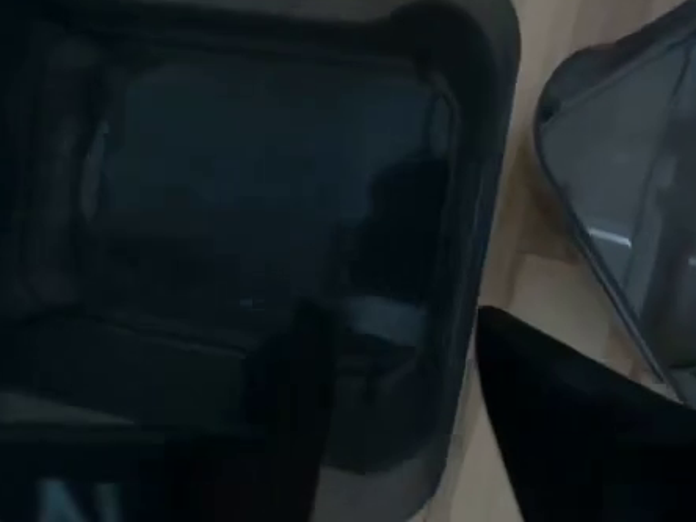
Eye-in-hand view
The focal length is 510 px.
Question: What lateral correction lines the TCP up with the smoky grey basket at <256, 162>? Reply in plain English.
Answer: Around 6.0 cm left.

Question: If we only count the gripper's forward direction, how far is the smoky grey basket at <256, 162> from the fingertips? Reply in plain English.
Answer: About 12.3 cm, forward only.

